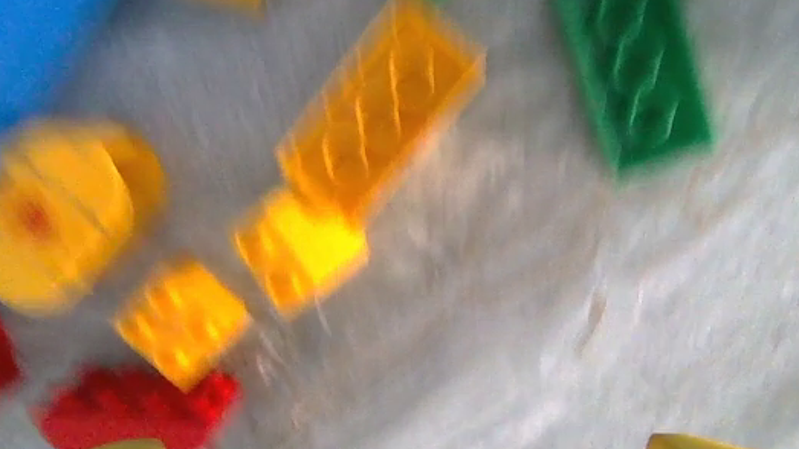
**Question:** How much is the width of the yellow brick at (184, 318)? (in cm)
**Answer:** 3.4 cm

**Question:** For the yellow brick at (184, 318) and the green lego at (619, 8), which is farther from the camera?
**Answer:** the yellow brick

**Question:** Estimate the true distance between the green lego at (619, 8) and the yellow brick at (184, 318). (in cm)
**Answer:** 16.9 cm

